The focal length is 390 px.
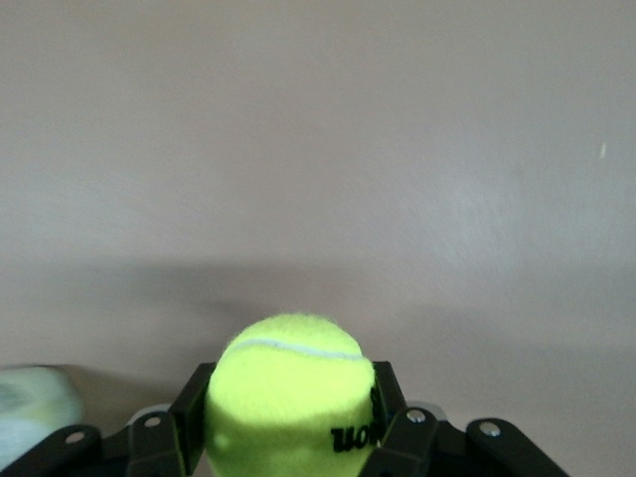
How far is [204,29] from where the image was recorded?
270mm

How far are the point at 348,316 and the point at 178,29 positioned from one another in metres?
0.235

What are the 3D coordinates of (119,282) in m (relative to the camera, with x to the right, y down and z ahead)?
(-0.141, 0.030, 0.269)

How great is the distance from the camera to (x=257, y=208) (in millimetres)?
265

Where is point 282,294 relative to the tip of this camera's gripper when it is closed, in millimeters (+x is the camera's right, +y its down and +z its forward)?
(-15, -22, 99)

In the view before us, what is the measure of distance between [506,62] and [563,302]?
16.7 cm

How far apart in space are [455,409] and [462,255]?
4.07 inches

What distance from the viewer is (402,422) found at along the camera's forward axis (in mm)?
110

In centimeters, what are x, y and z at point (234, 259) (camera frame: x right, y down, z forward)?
(-5.9, 1.4, 26.5)

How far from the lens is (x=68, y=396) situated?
26.8cm

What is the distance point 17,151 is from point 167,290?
150mm

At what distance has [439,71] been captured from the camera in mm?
261

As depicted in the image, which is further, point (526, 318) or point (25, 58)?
point (25, 58)

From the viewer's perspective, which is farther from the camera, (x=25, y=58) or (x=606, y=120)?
(x=25, y=58)

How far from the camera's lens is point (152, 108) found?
0.271 meters

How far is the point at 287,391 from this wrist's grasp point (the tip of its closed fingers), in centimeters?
4.4

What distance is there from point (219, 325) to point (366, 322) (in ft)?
0.331

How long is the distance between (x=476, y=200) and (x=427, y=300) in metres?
0.075

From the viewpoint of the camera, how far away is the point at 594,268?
0.832ft

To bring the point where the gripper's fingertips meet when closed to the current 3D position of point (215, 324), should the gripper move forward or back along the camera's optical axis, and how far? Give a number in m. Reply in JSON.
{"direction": "forward", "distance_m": 0.101}

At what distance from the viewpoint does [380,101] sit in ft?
0.861

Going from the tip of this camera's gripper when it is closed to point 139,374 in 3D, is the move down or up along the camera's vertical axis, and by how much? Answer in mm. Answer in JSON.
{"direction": "down", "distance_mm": 34}

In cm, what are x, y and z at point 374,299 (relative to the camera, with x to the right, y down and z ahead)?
(3.6, 4.0, 26.0)

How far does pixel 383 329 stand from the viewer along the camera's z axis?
0.851 feet
